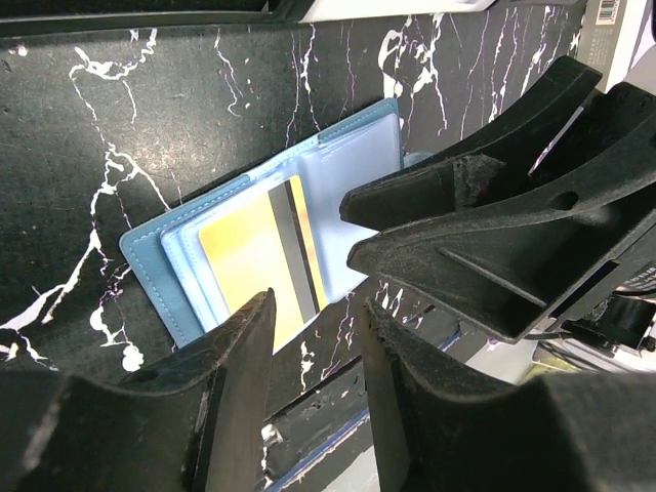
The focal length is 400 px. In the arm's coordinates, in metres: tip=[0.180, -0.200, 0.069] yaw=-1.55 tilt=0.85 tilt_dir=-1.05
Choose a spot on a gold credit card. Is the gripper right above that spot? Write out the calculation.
Gold credit card: pixel (258, 248)
Where the gripper would land: (246, 257)
Gap right in the picture ≈ 0.007 m
Gap up in the picture ≈ 0.002 m
Picture right, in the arm's axes = (cos(yaw), sin(yaw)) = (cos(-1.55), sin(-1.55)) = (0.021, -1.000)
Picture up, in the arm's axes = (-sin(yaw), cos(yaw)) = (1.000, 0.021)
Move = gap right · picture right + gap up · picture up = 0.007 · (0.021, -1.000) + 0.002 · (1.000, 0.021) = (0.002, -0.007) m
Goal = tip + move = (0.180, -0.200) + (0.002, -0.007) = (0.182, -0.207) m
Length of the move = √(0.002² + (-0.007)²) = 0.007 m
Lined up (within 0.02 m)? 0.007 < 0.02, so yes
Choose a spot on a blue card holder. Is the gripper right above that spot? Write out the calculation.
Blue card holder: pixel (354, 153)
Where the gripper would land: (246, 257)
Gap right in the picture ≈ 0.071 m
Gap up in the picture ≈ 0.033 m
Picture right, in the arm's axes = (cos(yaw), sin(yaw)) = (cos(-1.55), sin(-1.55)) = (0.021, -1.000)
Picture up, in the arm's axes = (-sin(yaw), cos(yaw)) = (1.000, 0.021)
Move = gap right · picture right + gap up · picture up = 0.071 · (0.021, -1.000) + 0.033 · (1.000, 0.021) = (0.034, -0.070) m
Goal = tip + move = (0.180, -0.200) + (0.034, -0.070) = (0.214, -0.270) m
Length of the move = √(0.034² + (-0.070)²) = 0.078 m
Lined up (within 0.02 m)? 0.078 ≥ 0.02, so no
